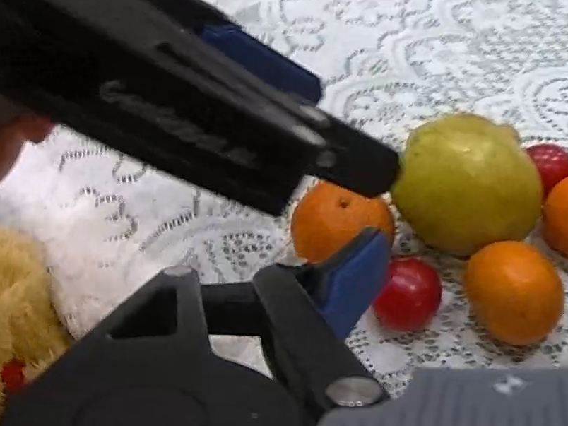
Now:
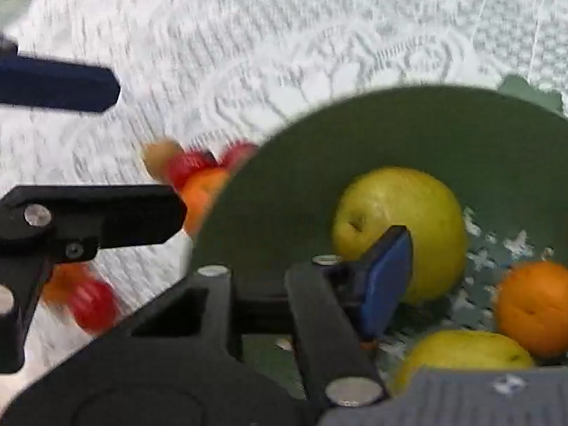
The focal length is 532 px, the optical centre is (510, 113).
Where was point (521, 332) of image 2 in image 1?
out of view
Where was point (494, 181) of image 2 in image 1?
out of view
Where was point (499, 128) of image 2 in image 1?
out of view
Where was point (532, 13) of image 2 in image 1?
out of view
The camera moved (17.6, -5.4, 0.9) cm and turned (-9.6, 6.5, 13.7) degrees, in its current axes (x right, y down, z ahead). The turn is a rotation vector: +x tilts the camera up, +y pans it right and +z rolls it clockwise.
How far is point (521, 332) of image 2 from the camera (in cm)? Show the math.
In image 1: out of view, so can't triangulate
Depth ~ 22.2 cm
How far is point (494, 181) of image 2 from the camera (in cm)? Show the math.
In image 1: out of view, so can't triangulate
Depth ~ 27.0 cm
